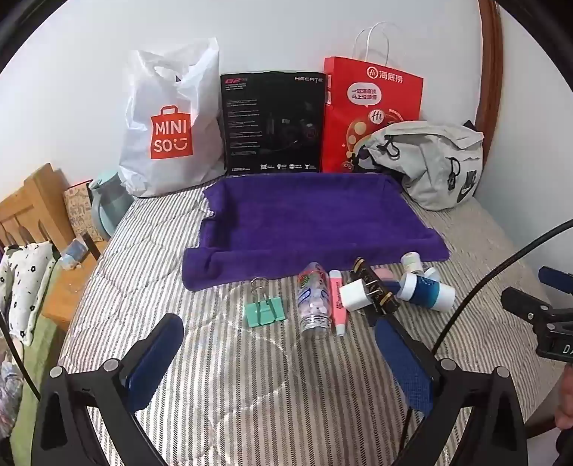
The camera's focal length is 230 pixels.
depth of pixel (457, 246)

34.1cm

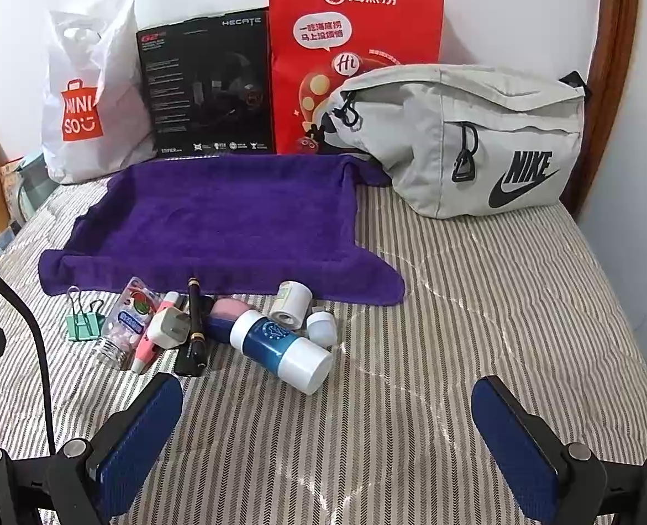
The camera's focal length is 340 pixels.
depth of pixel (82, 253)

32.7cm

